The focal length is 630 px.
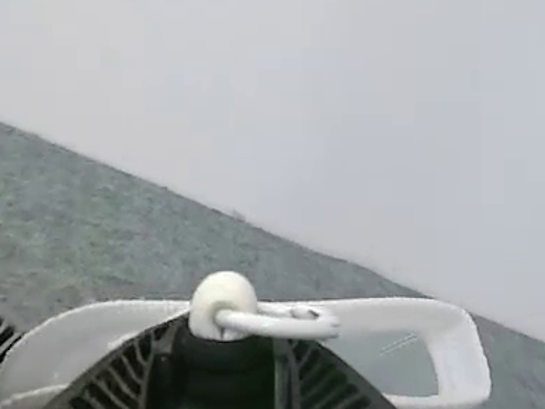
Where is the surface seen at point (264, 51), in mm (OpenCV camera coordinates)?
(-6, -127, 524)

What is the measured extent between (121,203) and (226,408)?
16.13 inches

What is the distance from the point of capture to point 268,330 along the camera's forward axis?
11.3cm

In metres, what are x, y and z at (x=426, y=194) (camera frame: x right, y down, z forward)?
(0.134, -0.009, 0.554)

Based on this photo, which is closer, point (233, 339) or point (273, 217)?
point (233, 339)

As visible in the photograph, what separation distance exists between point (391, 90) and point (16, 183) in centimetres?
30.4

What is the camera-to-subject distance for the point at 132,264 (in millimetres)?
453

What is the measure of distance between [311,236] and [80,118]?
23.5 centimetres

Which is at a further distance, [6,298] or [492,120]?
[492,120]

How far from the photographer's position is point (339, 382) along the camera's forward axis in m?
0.104

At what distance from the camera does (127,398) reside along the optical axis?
0.341ft

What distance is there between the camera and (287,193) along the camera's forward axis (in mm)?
580

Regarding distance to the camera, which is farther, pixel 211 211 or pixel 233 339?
pixel 211 211

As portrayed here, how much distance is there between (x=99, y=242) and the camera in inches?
18.12

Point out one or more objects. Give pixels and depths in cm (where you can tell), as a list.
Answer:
- white bead (224, 301): 11.6 cm
- thin ring (292, 325)

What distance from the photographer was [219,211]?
553 mm

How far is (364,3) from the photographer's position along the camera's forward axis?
49.1 cm

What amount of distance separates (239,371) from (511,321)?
516mm
